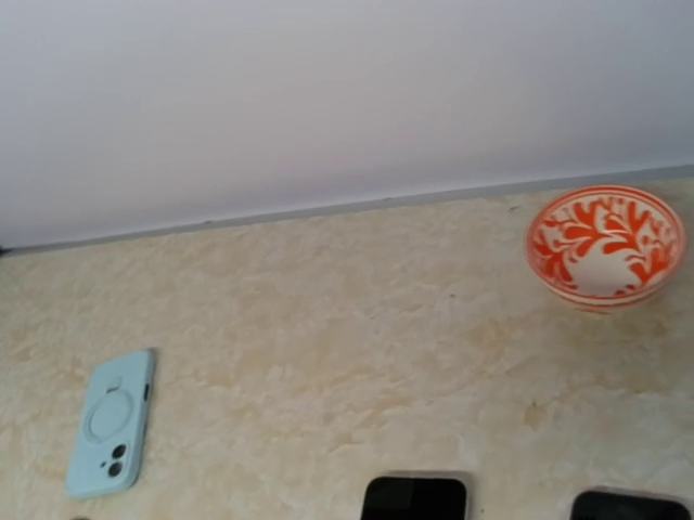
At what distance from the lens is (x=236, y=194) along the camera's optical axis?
0.655 meters

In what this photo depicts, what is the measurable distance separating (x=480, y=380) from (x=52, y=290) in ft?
1.928

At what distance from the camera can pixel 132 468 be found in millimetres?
439

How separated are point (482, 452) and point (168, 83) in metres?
0.466

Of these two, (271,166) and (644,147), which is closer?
(644,147)

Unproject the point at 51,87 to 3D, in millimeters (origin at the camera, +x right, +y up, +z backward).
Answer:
(-342, 205, -591)

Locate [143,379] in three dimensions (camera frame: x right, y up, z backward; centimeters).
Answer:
(-19.0, -11.4, -50.7)

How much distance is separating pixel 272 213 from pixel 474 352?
324mm

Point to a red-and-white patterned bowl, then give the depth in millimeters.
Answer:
(606, 244), 411 millimeters

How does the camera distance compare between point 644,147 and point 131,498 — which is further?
point 644,147

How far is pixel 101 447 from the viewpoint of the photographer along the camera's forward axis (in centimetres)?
46.2

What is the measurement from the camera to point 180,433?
1.505ft

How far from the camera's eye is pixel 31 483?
18.64 inches

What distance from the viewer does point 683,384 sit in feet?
1.093

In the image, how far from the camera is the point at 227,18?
488mm

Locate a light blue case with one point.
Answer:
[112, 420]

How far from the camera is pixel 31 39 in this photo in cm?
54.6

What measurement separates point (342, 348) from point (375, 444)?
3.87 inches

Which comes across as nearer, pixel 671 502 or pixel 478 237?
pixel 671 502
